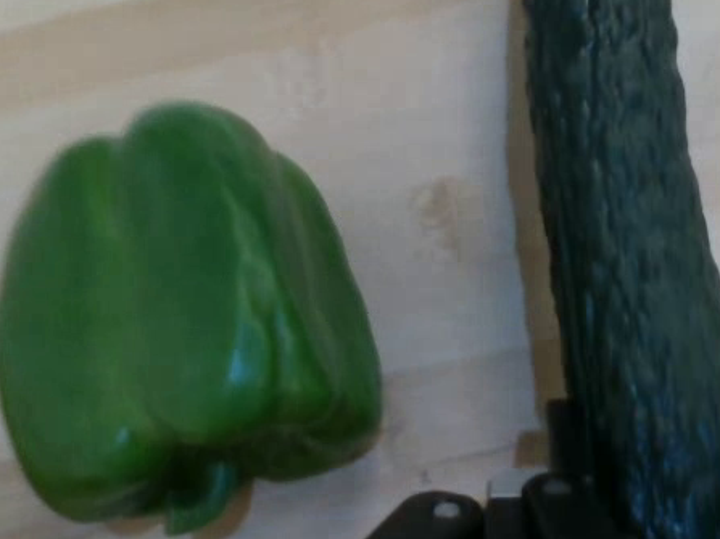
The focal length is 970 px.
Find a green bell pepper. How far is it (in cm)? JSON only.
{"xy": [184, 348], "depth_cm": 18.9}
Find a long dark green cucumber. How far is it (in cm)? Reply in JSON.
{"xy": [653, 377], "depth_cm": 16.0}
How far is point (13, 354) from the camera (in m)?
0.20
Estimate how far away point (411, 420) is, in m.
0.25
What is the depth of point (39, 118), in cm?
27.6
